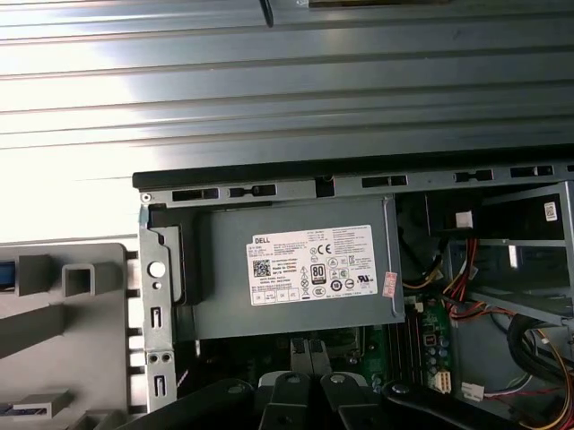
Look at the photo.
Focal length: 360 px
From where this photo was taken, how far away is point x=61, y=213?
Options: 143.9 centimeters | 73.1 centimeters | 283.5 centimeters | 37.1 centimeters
37.1 centimeters
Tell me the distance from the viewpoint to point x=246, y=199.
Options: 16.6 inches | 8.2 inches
8.2 inches
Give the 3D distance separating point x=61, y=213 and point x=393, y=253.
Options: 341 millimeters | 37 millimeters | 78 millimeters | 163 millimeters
341 millimeters
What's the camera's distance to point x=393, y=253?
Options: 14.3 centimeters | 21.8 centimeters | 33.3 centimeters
21.8 centimeters
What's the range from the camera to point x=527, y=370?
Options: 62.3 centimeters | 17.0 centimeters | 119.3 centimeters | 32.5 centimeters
32.5 centimeters
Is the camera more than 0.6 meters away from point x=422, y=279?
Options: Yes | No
No
